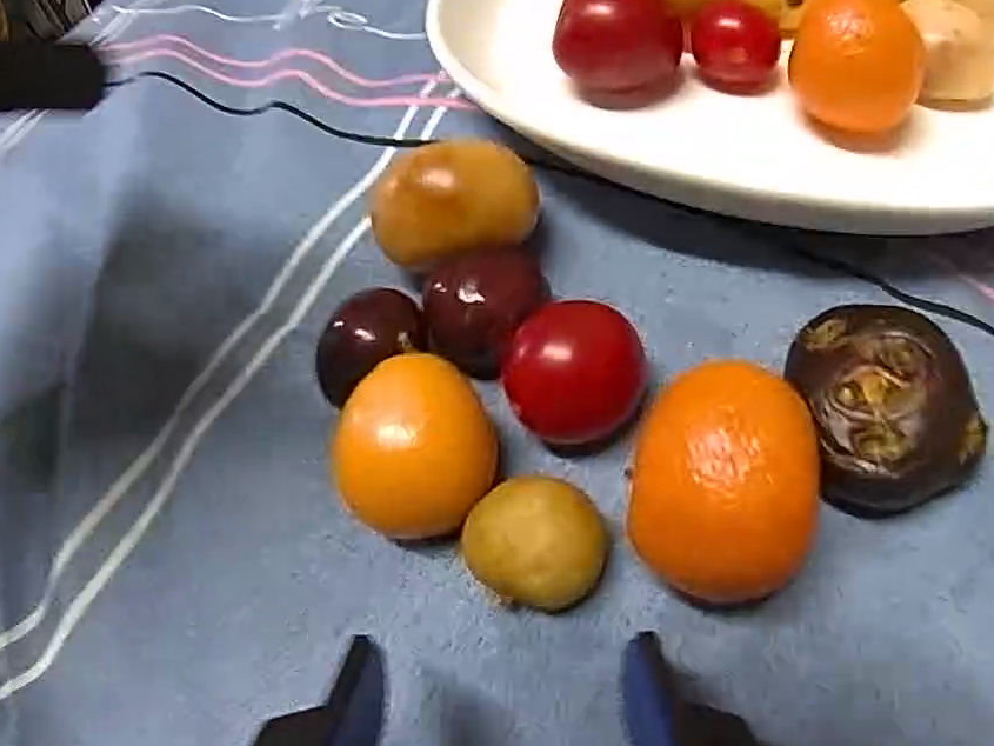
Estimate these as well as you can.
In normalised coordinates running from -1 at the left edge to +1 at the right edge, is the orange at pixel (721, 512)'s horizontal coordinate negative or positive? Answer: Positive
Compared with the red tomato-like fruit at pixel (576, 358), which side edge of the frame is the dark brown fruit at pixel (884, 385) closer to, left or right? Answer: Right
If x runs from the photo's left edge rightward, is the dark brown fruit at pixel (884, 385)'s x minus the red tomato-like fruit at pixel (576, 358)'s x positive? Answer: Yes
